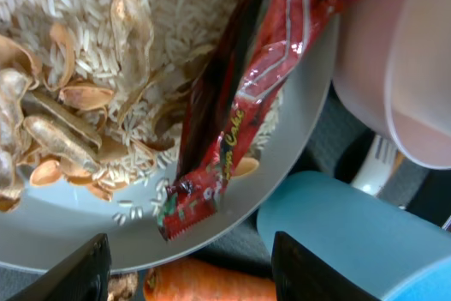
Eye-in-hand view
Input: If this scene were split into depth-ordered layers for compositing, would the layer for the small light-blue cup located at (400, 258) sit above the layer for the orange carrot located at (187, 280)?
Output: yes
Input: If crop_x is updated from the orange carrot located at (187, 280)'s center x to the small light-blue cup located at (400, 258)'s center x, does the crop move toward the left or right?
Output: right
Input: In a mirrored, selfie-style preview of this shot, which way from the small light-blue cup located at (400, 258) is the orange carrot located at (187, 280): right or left?
Output: right
Input: In a list sorted by decreasing x-coordinate, would an object exactly at the image centre come after or before the plate located at (24, 239)?
Output: before
Input: Would nudging the camera rightward bring the plate located at (24, 239) closer to the middle of the view?
Output: no
